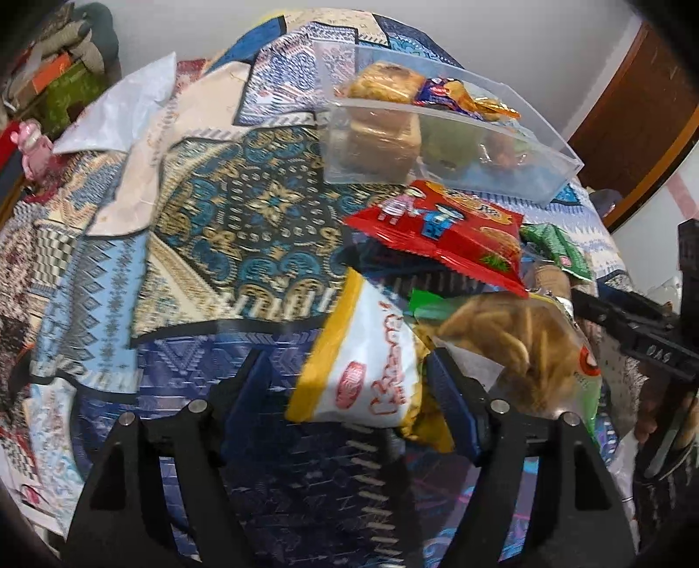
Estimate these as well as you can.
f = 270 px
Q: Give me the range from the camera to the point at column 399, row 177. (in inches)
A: About 7.6 inches.
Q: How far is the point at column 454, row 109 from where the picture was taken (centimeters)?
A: About 18.8 centimeters from the camera.
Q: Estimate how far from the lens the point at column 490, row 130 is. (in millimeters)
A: It's 148 millimeters away.
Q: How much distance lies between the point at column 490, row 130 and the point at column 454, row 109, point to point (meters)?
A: 0.062 meters
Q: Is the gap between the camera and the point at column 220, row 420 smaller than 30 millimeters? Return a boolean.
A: false
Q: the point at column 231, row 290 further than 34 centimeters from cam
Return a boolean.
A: false
